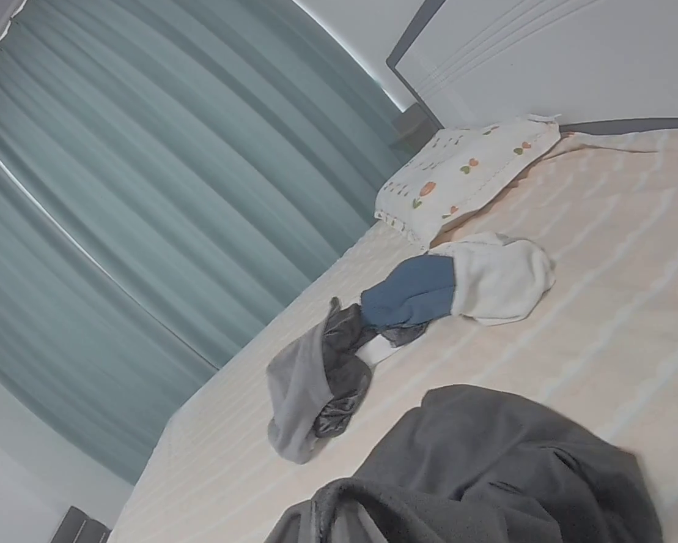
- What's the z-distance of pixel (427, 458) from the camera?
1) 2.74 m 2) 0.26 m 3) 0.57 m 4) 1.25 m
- 2
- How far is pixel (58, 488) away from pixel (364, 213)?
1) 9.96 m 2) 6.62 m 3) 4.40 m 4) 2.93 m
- 4
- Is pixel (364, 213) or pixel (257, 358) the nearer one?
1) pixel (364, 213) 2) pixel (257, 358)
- 2
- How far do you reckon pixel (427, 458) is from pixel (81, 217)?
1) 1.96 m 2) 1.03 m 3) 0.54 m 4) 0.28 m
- 1
